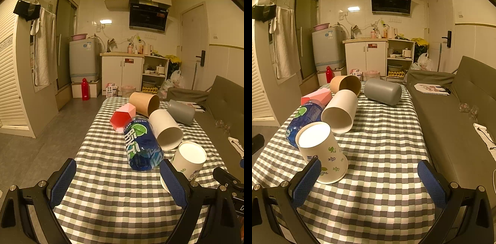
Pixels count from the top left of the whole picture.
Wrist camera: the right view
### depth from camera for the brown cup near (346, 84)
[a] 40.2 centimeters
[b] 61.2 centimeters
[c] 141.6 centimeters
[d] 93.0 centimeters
a

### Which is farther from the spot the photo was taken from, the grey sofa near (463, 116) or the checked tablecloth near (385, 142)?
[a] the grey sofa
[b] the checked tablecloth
a

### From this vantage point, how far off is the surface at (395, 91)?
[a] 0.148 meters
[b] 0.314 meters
b

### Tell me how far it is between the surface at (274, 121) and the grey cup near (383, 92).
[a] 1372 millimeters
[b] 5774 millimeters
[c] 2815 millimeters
a

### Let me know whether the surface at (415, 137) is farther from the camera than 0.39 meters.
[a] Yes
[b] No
b

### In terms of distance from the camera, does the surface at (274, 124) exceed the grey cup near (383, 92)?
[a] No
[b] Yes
b

